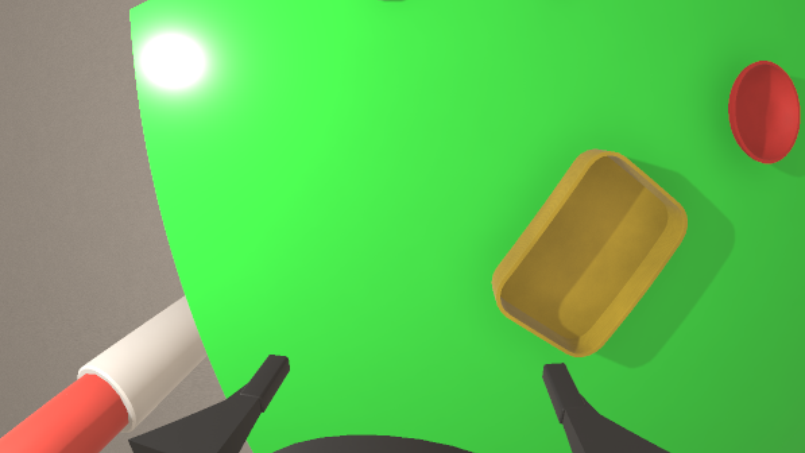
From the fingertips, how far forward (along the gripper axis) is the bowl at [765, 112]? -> Close to 156mm.
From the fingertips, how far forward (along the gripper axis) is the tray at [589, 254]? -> Close to 157mm.
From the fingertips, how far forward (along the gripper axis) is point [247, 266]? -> Close to 161mm.
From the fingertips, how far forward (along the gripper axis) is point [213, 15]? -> Close to 161mm.
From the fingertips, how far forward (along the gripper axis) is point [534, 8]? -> Close to 160mm.
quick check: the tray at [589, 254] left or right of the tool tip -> My answer: right.
